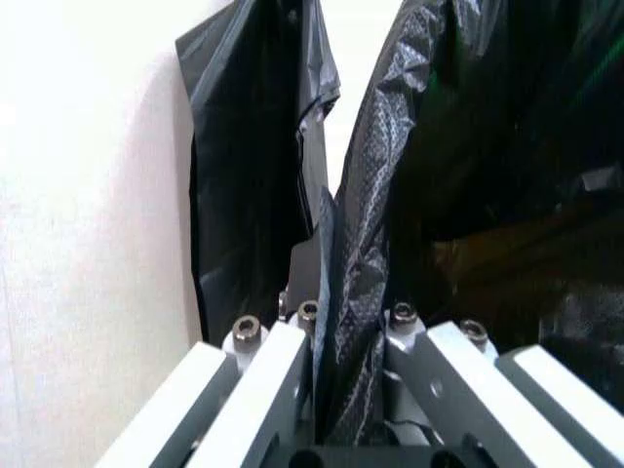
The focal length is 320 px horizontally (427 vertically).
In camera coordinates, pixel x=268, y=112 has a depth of 342 mm.
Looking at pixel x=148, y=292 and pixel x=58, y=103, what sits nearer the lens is pixel x=58, y=103.
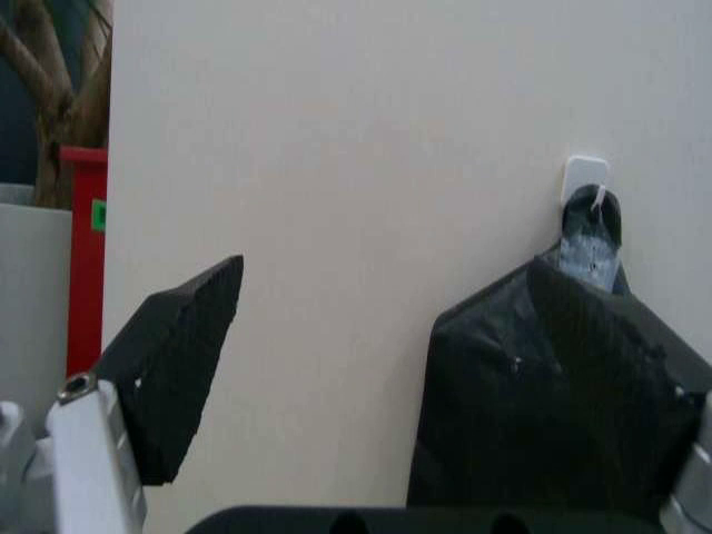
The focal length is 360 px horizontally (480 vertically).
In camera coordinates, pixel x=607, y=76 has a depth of 430 mm.
